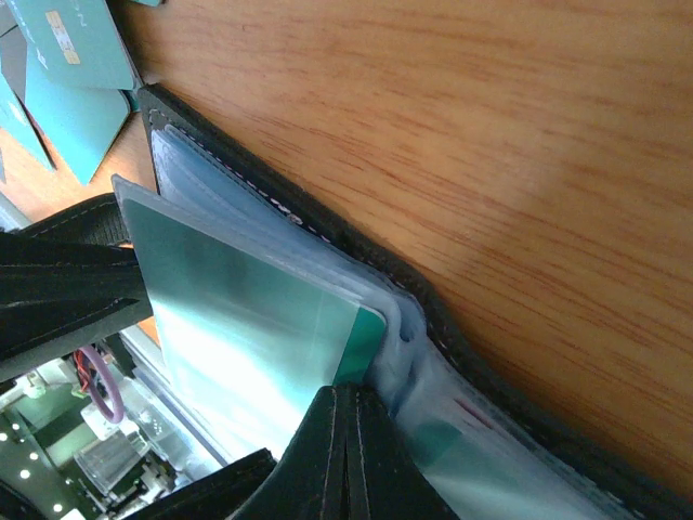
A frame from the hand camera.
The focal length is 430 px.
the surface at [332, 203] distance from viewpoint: 7.1cm
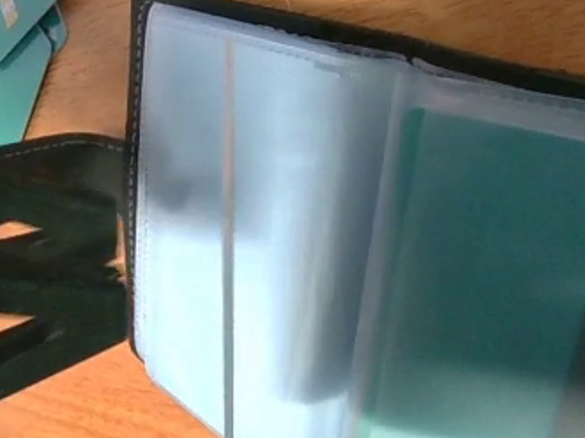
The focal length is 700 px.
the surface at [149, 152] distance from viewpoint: 16.4cm
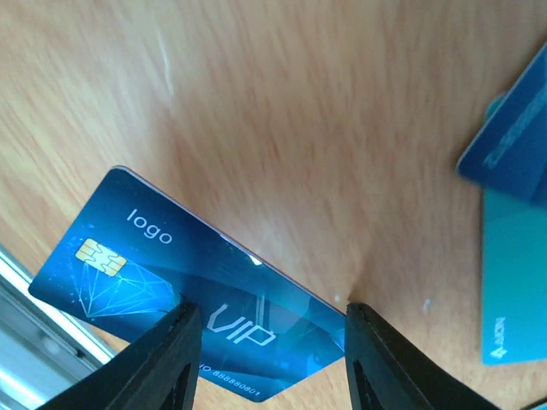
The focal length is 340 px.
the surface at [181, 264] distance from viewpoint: 8.3cm
